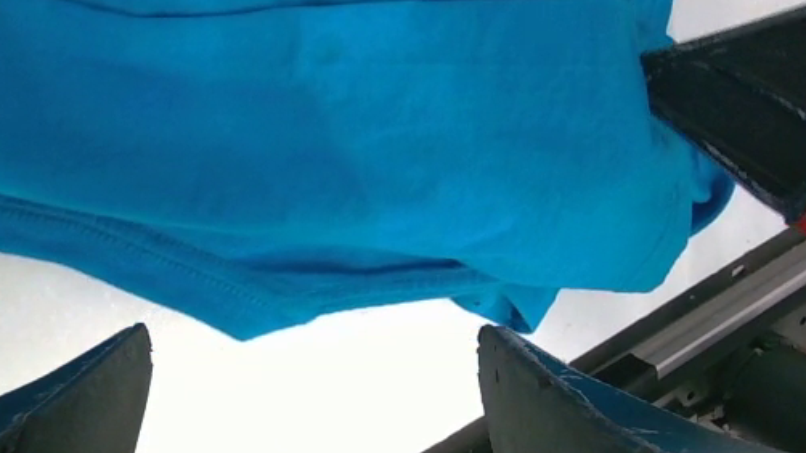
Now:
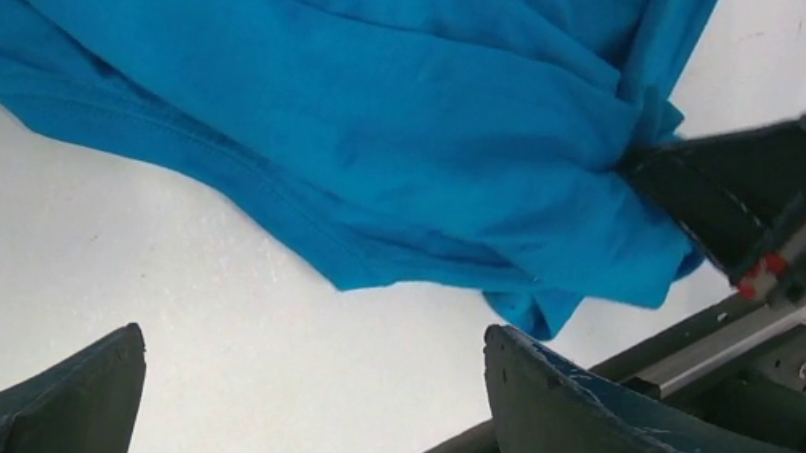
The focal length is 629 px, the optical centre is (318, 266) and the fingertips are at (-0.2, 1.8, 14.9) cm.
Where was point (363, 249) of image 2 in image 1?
[267, 288]
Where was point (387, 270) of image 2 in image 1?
[302, 307]
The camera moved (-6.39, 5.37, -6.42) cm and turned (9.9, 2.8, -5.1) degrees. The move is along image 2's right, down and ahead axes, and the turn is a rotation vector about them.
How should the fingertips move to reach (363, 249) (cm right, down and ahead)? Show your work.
Match in image 1: (267, 288)
Lens distortion: small
Without the rotation = (267, 288) rotated by (-9.9, -2.8, 5.1) degrees = (228, 393)
Parallax in y = 393 - 249 = 144 px
Pixels from centre = 393 - 266 = 127 px
Depth = (focal length * move down - pixels from centre * move ahead) / parallax = (629 * 5.37 - 127 * (-6.42)) / 144 = (3377.73 - (-815.34)) / 144 = 4193.07 / 144 = 29.1 cm
Right of the camera = (x - centre x) * depth / focal length = (363 - 318) * 29.1 / 629 = 2.1 cm
Down from the camera = (y - centre y) * depth / focal length = (249 - 266) * 29.1 / 629 = -0.8 cm
Offset = (right, down, depth) - fingertips = (2.1, -0.8, 29.1) - (-0.2, 1.8, 14.9) = (2.3, -2.6, 14.2) cm
If I closed now, would that point be between the fingertips? no
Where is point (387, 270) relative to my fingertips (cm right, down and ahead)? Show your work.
Match in image 1: (302, 307)
Lens distortion: small
Without the rotation = (302, 307) rotated by (-9.9, -2.8, 5.1) degrees = (262, 416)
Parallax in y = 416 - 270 = 146 px
Pixels from centre = 416 - 266 = 150 px
Depth = (focal length * move down - pixels from centre * move ahead) / parallax = (629 * 5.37 - 150 * (-6.42)) / 146 = (3377.73 - (-963)) / 146 = 4340.73 / 146 = 29.7 cm
Right of the camera = (x - centre x) * depth / focal length = (387 - 318) * 29.7 / 629 = 3.3 cm
Down from the camera = (y - centre y) * depth / focal length = (270 - 266) * 29.7 / 629 = 0.2 cm
Offset = (right, down, depth) - fingertips = (3.3, 0.2, 29.7) - (-0.2, 1.8, 14.9) = (3.5, -1.6, 14.8) cm
If I closed now, would that point be between the fingertips? no
